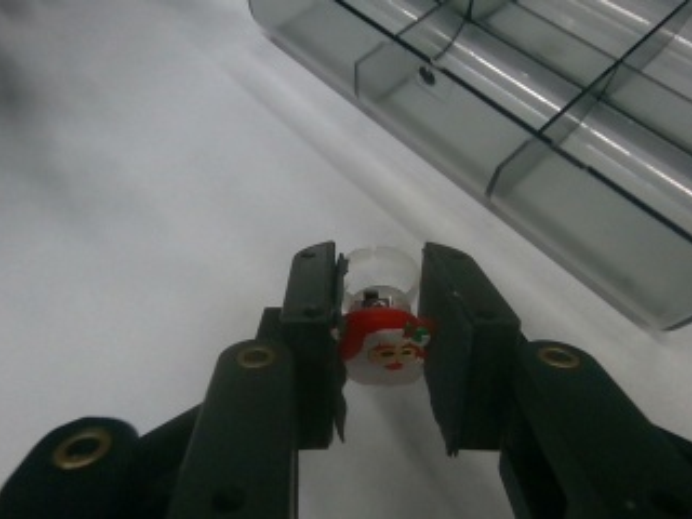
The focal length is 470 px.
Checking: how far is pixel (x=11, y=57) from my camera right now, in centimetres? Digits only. 19.6
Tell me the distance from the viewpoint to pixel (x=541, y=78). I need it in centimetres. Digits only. 17.7
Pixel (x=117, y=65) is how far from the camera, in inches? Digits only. 7.6
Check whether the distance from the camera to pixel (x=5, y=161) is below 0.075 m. No.
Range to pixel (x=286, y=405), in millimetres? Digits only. 59
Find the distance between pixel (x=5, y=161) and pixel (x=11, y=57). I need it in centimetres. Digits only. 5.8
